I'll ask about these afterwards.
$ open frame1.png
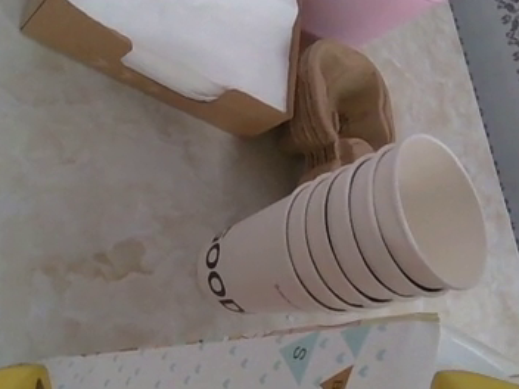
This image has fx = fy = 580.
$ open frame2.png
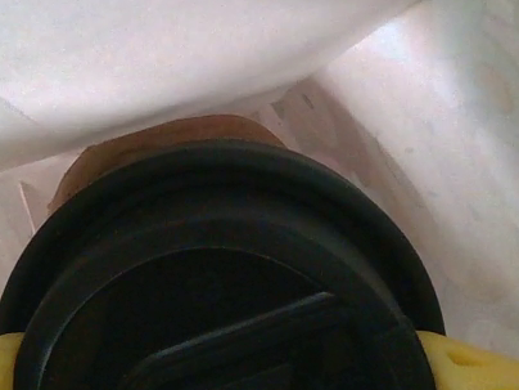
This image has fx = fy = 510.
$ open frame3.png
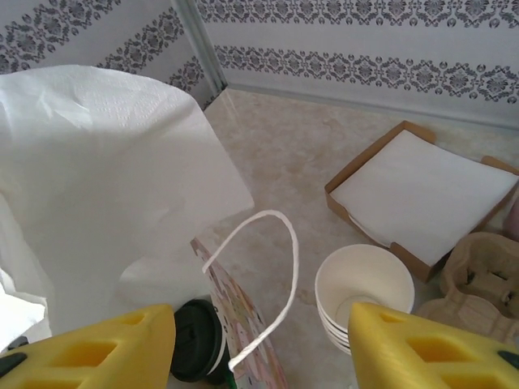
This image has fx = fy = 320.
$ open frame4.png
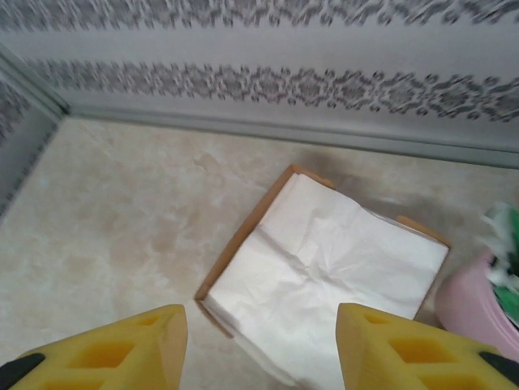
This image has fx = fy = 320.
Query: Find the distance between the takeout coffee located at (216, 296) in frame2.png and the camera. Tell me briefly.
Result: I'd estimate 7.9 cm.
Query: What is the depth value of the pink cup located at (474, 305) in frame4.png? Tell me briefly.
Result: I'd say 24.6 cm.
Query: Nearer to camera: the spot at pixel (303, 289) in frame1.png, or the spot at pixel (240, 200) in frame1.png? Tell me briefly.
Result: The spot at pixel (303, 289) in frame1.png, by the look of it.
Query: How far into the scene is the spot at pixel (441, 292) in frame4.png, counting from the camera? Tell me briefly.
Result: Roughly 33.3 cm.
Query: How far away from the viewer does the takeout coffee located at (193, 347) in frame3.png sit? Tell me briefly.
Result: Approximately 34.6 cm.
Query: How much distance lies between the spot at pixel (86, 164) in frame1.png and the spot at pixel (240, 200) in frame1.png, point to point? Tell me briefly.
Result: 13.8 cm
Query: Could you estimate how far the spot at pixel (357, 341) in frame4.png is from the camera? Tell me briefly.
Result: 7.5 cm or so.
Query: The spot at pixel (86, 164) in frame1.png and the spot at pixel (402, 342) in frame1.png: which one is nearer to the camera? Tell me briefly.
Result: It looks like the spot at pixel (402, 342) in frame1.png is nearer.
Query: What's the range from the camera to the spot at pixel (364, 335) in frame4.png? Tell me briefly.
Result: Approximately 7.1 cm.
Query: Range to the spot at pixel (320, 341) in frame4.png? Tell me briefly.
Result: Approximately 32.8 cm.
